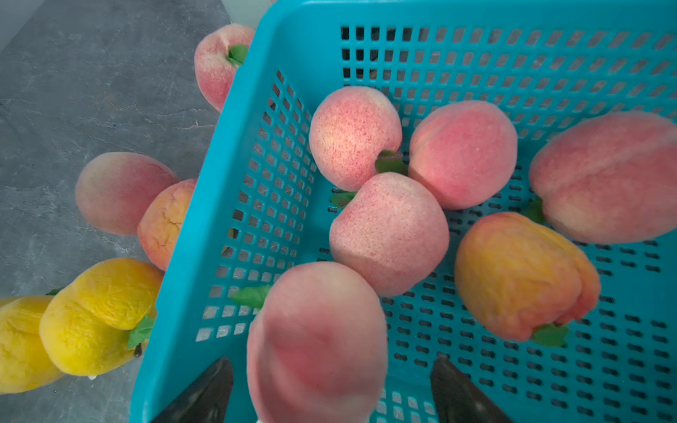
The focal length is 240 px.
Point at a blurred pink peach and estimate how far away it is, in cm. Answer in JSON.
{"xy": [318, 341], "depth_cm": 10.2}
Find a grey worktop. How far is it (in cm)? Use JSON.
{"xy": [92, 92], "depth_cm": 32.2}
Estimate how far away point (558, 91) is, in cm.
16.0
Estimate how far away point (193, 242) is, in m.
0.123
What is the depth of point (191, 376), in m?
0.122
